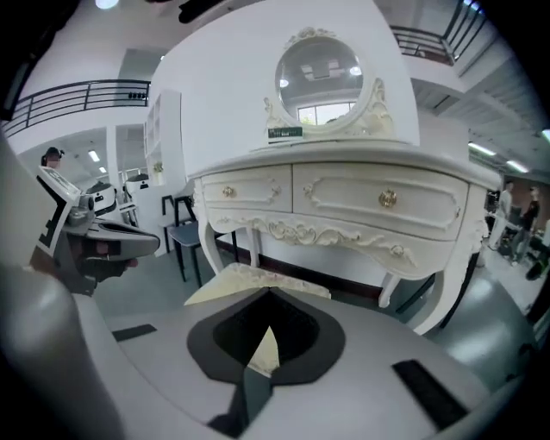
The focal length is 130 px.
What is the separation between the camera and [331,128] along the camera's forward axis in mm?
334

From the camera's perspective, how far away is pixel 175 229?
0.758 m

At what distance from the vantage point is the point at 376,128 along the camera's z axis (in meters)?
0.269

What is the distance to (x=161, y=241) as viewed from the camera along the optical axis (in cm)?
106.9
